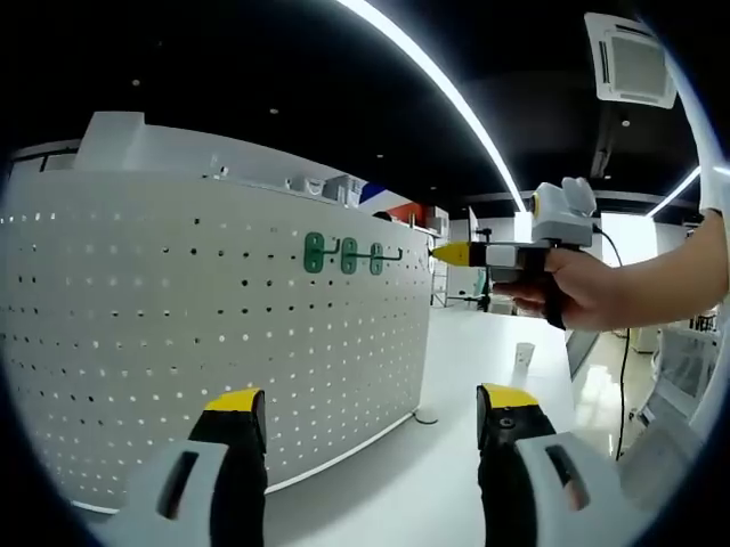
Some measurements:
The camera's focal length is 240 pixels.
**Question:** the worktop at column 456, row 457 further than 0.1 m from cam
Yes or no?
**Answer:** yes

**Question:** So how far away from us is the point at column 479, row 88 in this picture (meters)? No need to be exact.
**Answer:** Its depth is about 1.71 m.

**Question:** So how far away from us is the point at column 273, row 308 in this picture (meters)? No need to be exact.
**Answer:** Somewhere near 0.23 m.

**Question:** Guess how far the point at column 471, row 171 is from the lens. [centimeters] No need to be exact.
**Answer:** The depth is 360 cm.

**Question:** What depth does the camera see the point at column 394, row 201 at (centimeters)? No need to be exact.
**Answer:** Its depth is about 460 cm.

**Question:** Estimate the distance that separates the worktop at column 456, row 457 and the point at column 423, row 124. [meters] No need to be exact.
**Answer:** Approximately 3.14 m.

